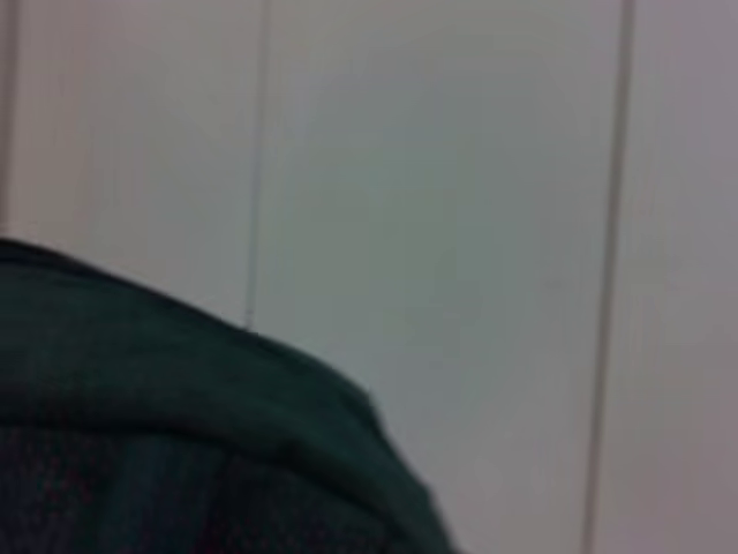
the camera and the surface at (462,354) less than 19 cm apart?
No
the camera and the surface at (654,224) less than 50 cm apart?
Yes
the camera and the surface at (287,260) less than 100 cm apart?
Yes
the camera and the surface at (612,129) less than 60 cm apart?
Yes
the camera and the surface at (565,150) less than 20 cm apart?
No
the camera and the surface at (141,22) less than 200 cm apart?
Yes
